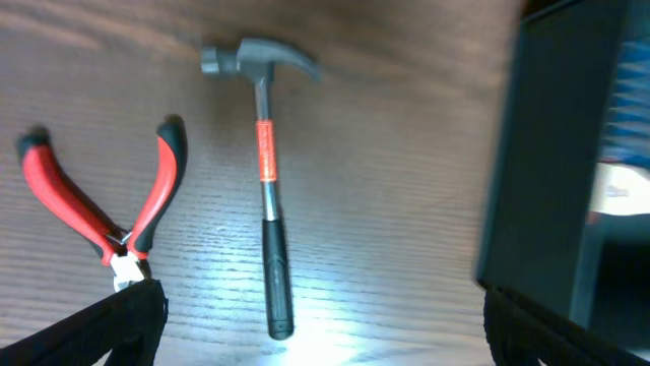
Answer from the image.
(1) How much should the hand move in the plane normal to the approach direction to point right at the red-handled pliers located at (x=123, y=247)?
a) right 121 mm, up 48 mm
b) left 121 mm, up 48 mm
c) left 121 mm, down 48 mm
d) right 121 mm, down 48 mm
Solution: c) left 121 mm, down 48 mm
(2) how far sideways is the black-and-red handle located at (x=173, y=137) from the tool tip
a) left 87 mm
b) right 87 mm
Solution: a) left 87 mm
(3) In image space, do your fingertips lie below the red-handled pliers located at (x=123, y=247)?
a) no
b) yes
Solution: b) yes
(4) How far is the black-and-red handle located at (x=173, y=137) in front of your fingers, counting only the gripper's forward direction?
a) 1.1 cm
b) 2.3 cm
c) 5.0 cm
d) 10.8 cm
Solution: d) 10.8 cm
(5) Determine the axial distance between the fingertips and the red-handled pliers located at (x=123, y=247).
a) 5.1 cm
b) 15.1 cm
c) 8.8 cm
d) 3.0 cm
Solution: c) 8.8 cm
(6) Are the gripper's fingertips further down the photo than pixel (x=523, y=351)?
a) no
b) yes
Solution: a) no
